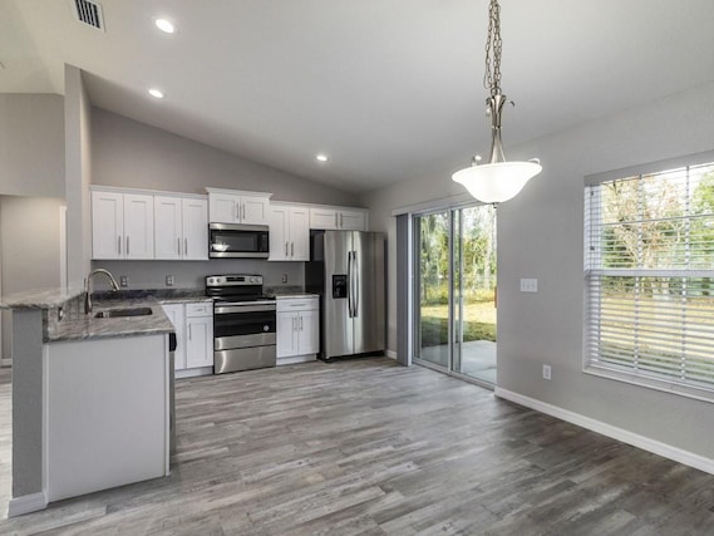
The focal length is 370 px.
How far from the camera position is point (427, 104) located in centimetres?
322

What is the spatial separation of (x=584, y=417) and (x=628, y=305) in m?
0.98

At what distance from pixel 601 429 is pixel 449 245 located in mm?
2362

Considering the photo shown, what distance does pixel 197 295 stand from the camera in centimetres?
491

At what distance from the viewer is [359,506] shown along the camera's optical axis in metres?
2.07

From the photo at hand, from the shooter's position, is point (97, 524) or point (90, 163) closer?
point (97, 524)

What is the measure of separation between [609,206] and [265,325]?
3.88m

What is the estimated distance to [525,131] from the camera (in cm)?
338

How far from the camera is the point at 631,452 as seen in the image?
2.74 metres

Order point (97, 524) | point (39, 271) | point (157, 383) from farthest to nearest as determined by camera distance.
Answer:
point (39, 271)
point (157, 383)
point (97, 524)

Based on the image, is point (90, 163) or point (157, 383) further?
point (90, 163)

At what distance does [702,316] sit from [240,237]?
4.53m

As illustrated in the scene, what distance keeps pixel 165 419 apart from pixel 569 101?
11.8ft

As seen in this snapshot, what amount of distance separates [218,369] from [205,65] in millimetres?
3315

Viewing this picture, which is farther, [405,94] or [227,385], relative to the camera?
[227,385]

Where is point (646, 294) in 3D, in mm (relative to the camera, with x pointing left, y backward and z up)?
(-2162, -2894, -198)

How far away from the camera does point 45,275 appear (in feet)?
16.0

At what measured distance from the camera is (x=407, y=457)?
260cm

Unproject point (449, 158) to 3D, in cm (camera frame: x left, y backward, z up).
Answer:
(-101, -417, 120)

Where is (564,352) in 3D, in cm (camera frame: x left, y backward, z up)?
(-177, -330, -72)

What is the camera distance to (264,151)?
16.1 feet

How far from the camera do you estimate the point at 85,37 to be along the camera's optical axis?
10.0 feet

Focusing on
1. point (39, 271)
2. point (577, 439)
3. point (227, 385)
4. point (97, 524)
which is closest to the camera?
point (97, 524)
